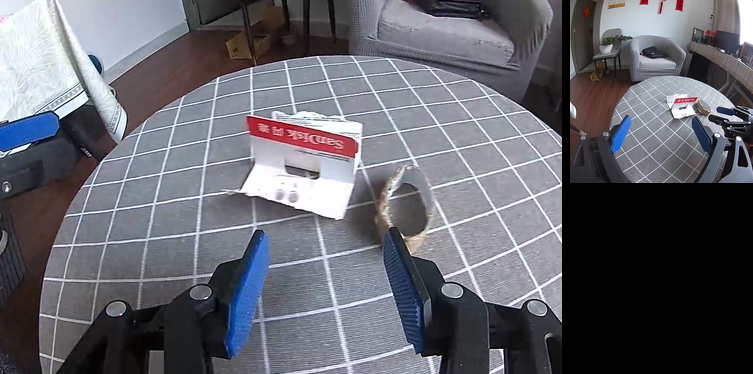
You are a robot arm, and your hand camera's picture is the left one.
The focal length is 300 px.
Prompt: gripper aperture needed for the torn card packaging at x=305, y=165? In m, please. Digits only.
Response: 0.08

Prompt: the depth at the torn card packaging at x=305, y=165? In m, please. Digits only.
Response: 0.21

